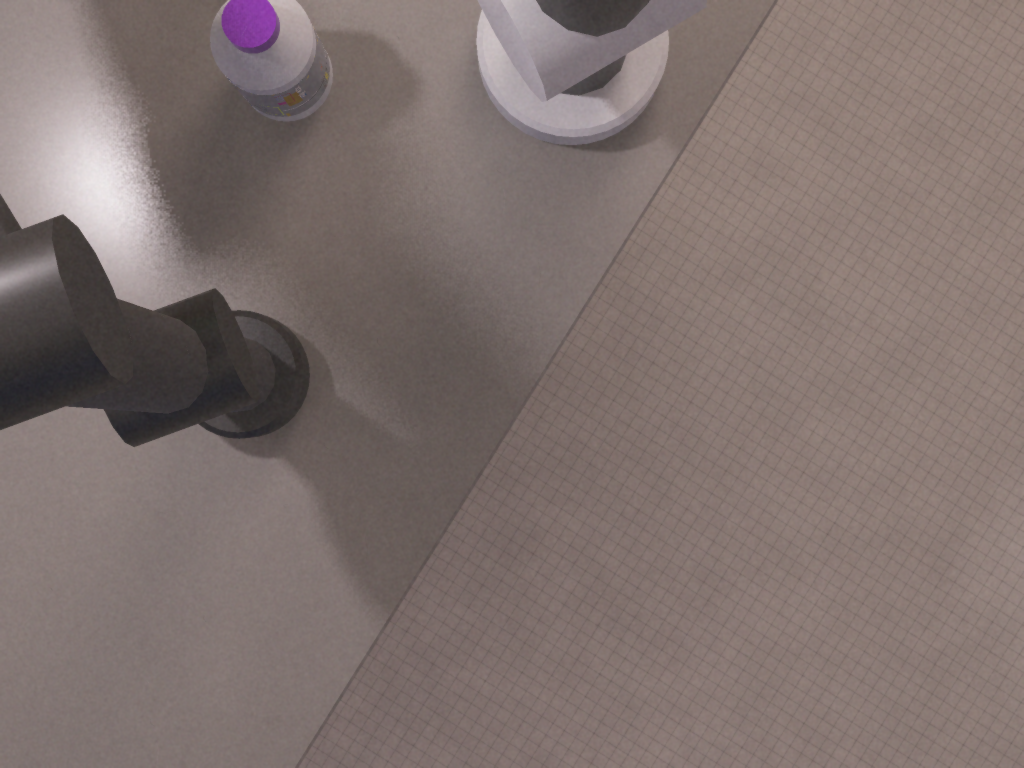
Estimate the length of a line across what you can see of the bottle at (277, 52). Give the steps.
Physical span: about 5.7 cm
Edge pixels: (227, 78), (316, 33)
Span in the image = sqrt((316 - 227)^2 + (78 - 33)^2) = 100 px
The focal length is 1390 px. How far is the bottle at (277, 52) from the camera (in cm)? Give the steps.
Depth = focal length * physical span / span in the image = 1390 * 5.7 / 100 = 79.2 cm
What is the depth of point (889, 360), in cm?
158.5
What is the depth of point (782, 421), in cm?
158.4
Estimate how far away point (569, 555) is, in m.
1.582
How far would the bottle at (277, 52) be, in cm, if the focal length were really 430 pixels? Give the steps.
Depth = focal length * physical span / span in the image = 430 * 5.7 / 100 = 24.5 cm
